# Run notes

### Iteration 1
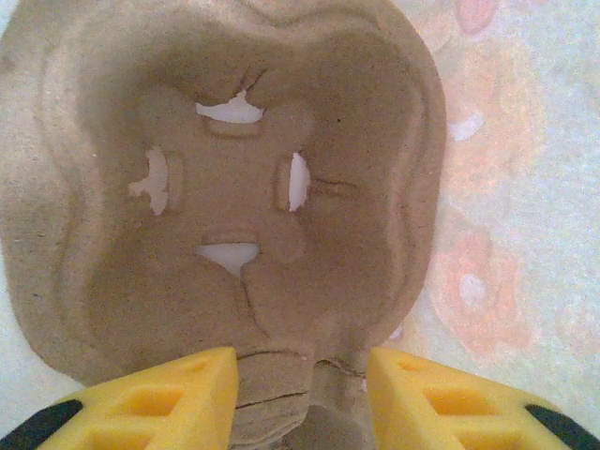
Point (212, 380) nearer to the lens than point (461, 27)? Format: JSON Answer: {"answer": true}

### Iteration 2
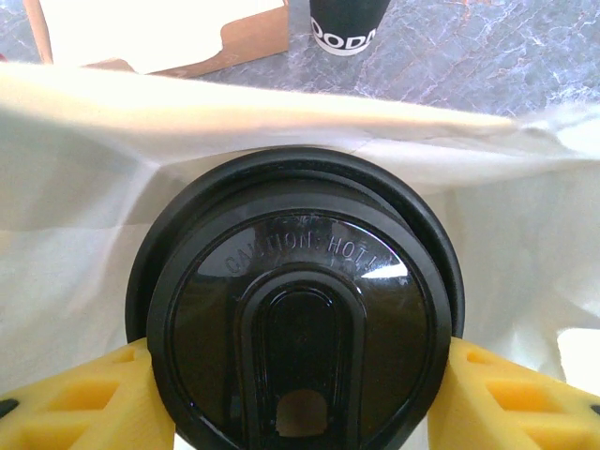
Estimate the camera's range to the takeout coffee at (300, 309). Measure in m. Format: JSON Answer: {"answer_m": 0.079}
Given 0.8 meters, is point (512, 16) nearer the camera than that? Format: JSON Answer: {"answer": true}
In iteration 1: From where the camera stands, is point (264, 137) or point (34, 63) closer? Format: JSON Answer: {"answer": "point (34, 63)"}
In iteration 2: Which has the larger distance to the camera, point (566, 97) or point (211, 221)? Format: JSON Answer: {"answer": "point (566, 97)"}
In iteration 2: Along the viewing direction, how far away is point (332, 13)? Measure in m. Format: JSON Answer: {"answer_m": 0.305}
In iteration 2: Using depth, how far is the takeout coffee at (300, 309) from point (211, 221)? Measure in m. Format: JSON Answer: {"answer_m": 0.027}
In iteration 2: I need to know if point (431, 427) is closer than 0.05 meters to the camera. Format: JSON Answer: {"answer": false}
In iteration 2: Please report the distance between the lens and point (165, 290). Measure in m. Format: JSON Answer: {"answer_m": 0.078}
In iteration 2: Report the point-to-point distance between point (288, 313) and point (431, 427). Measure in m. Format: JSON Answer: {"answer_m": 0.049}
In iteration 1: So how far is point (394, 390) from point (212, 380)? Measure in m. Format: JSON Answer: {"answer_m": 0.035}
